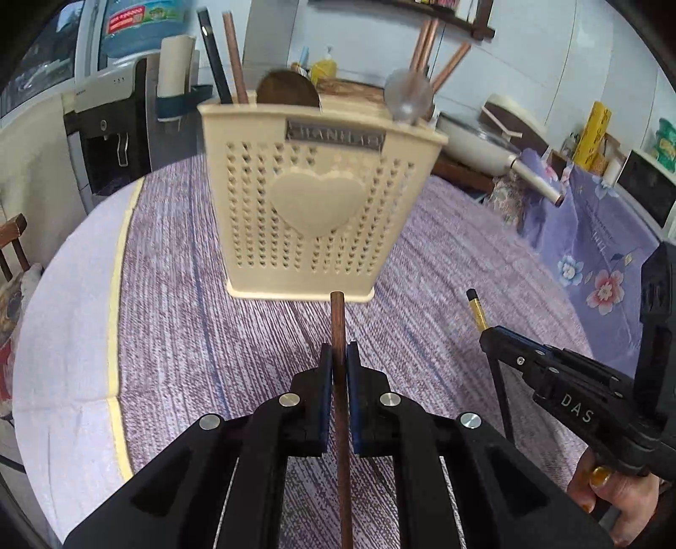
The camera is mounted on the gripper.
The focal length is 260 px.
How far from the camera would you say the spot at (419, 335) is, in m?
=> about 0.218 m
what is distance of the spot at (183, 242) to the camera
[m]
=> about 0.241 m
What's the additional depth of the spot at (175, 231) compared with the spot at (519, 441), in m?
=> about 0.095 m
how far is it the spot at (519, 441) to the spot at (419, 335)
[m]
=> about 0.143 m
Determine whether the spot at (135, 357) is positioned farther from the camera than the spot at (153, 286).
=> no
